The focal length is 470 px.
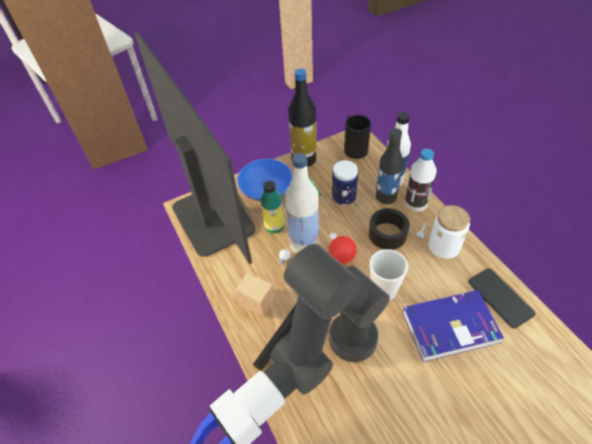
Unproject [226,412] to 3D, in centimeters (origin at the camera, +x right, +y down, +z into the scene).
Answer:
(-12.4, 33.7, 83.0)

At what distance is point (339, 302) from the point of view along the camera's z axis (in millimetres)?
718

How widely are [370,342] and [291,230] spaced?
1.056 feet

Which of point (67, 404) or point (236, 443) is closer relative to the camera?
point (236, 443)

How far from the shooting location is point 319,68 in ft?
9.11

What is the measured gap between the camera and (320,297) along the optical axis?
69.0cm

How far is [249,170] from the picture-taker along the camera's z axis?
1.36 meters

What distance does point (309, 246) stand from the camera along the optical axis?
73.4 centimetres

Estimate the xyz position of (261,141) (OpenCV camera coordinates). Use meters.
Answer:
(-0.177, -0.409, 2.388)

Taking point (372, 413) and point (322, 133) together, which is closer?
point (372, 413)

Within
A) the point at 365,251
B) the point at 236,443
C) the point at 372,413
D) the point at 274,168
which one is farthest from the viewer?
the point at 274,168

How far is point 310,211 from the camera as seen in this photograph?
3.515 ft

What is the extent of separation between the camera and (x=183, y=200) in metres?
1.32

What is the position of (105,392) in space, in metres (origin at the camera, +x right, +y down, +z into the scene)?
(-0.653, 0.587, 1.607)

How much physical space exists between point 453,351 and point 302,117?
689 millimetres

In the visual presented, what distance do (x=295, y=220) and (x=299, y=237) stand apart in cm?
6.2

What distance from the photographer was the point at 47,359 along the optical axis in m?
1.69

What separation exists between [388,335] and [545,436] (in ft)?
1.14

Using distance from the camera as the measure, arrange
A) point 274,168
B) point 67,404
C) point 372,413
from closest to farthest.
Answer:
1. point 372,413
2. point 274,168
3. point 67,404

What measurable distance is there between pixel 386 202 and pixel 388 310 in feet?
1.08

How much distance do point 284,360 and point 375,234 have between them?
0.44 meters

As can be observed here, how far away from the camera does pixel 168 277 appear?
1894mm

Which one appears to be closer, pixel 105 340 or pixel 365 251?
pixel 365 251
